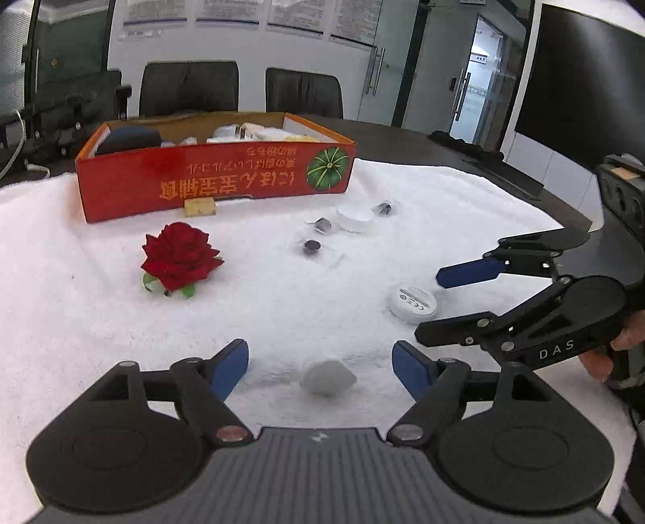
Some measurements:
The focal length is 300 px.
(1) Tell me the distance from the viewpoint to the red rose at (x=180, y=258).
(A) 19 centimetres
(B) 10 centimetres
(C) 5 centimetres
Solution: (A)
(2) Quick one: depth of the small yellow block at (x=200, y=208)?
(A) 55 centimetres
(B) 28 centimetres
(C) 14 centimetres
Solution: (B)
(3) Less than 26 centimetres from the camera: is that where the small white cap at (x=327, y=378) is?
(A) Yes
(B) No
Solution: (A)
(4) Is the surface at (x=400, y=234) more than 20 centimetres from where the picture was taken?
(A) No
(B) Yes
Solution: (B)
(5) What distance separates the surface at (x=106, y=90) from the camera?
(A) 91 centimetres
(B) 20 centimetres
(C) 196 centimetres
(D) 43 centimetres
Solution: (A)
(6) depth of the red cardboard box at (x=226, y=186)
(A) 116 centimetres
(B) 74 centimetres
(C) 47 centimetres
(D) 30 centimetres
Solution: (D)
